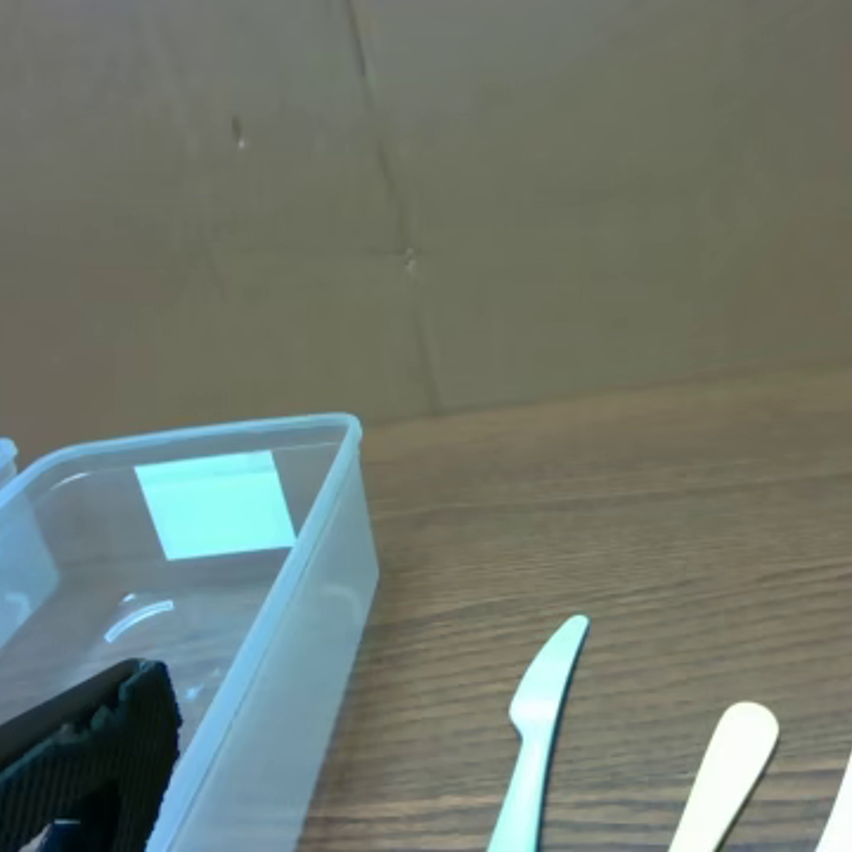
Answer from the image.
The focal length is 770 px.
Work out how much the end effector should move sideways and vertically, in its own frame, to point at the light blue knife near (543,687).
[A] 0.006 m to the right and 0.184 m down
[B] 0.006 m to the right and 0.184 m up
A
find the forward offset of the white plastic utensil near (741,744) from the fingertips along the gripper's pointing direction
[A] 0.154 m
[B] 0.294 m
A
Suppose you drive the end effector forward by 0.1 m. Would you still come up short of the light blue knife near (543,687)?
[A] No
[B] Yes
B
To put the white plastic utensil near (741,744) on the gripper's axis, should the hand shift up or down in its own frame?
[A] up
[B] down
B
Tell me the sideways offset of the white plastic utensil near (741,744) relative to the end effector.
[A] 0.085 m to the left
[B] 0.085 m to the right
B
